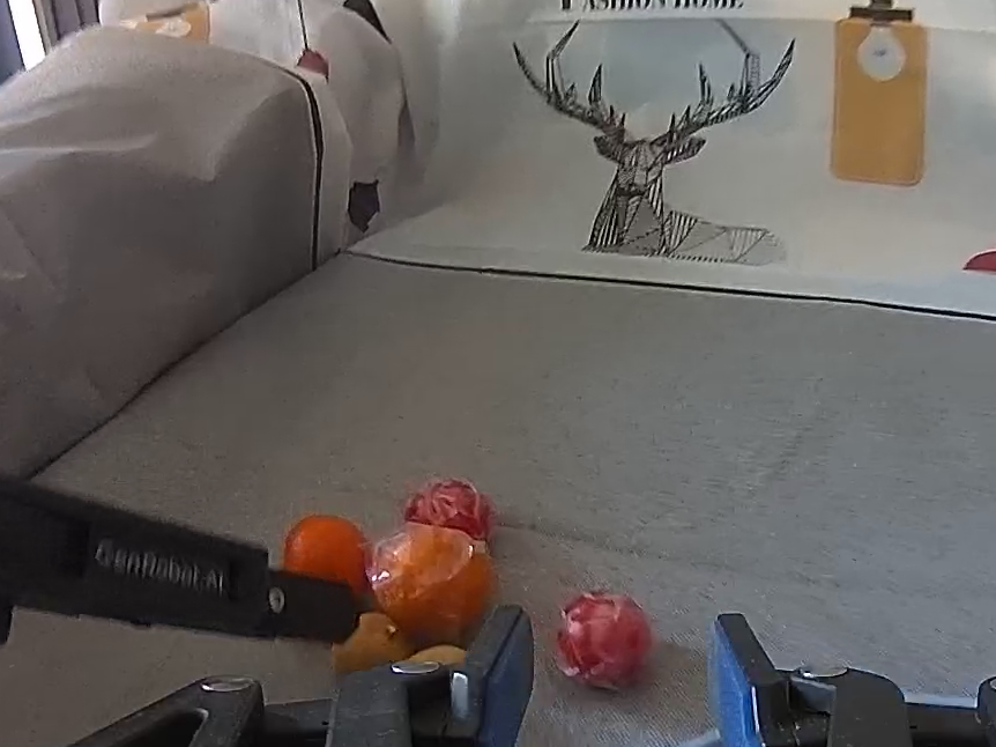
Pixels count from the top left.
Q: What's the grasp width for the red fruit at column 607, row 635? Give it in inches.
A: 1.2
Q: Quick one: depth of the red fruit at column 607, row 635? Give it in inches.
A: 10.3
